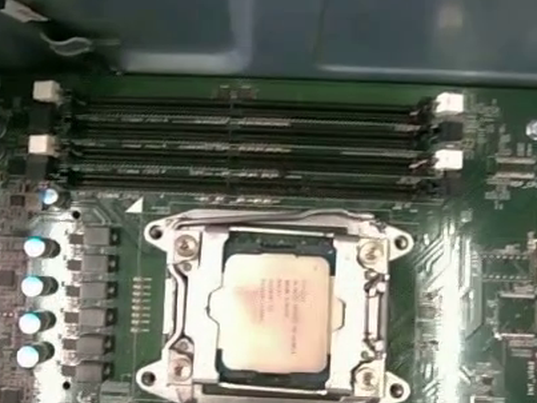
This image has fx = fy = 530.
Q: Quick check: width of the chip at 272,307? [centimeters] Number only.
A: 4.4
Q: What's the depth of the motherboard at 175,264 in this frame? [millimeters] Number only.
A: 202
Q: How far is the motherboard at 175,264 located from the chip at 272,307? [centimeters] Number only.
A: 4.0
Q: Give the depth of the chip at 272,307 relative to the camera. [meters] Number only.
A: 0.196
